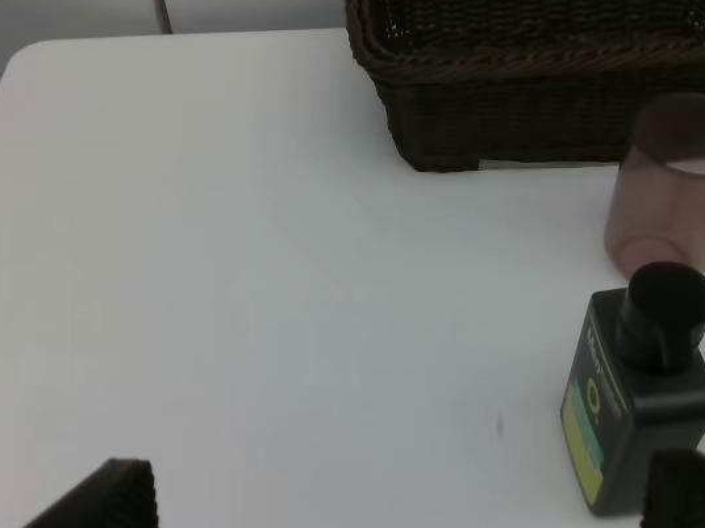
distance from the pump bottle located at (638, 405) to the dark basket located at (568, 83) is roughly 23.3 centimeters
Measured from the camera, the pump bottle located at (638, 405) is 31.0 centimeters away.
The spot at pixel (388, 92) and the spot at pixel (560, 38) sit about 21.8 centimeters from each other.
In terms of distance to the camera, between the spot at pixel (550, 449) and the spot at pixel (478, 237) the larger belongs to the spot at pixel (478, 237).
Out of the spot at pixel (178, 17) and the dark basket located at (568, 83), the one further from the camera is the spot at pixel (178, 17).
The spot at pixel (388, 92) appears at a camera distance of 48.9 centimeters.
Depth comparison of the spot at pixel (230, 197) and the spot at pixel (13, 503): the farther is the spot at pixel (230, 197).
